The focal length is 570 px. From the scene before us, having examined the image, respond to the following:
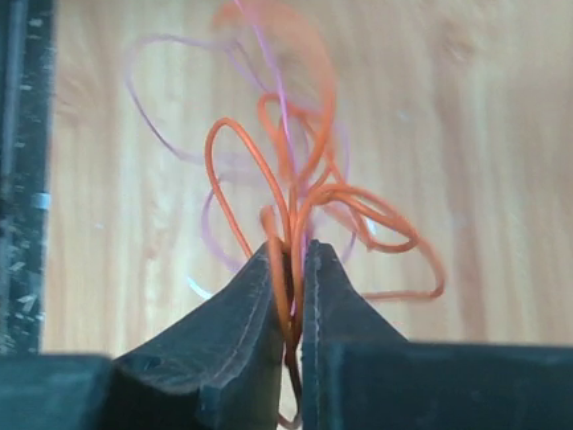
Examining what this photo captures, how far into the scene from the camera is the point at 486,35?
1.125 ft

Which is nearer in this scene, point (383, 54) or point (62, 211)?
point (383, 54)

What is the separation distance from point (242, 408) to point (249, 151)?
0.955 ft

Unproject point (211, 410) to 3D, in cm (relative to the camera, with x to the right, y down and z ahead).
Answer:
(-0.7, 1.9, 5.6)

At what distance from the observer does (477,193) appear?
329 mm

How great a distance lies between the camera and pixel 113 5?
399 millimetres

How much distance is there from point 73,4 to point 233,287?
0.36 meters

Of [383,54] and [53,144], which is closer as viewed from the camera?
[383,54]

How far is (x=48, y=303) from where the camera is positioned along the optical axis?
370 mm

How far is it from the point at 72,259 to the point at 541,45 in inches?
12.77

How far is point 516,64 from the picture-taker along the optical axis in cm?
33.7

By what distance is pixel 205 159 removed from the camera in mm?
364

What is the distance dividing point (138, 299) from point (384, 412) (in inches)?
13.57

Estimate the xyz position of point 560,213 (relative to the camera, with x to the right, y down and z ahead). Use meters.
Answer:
(0.157, -0.001, 0.318)

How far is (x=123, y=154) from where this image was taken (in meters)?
0.38

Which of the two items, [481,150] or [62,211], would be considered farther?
[62,211]

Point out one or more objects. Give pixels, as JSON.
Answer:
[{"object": "thin orange cables", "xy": [294, 201]}]

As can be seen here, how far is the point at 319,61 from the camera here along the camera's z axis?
1.187 ft
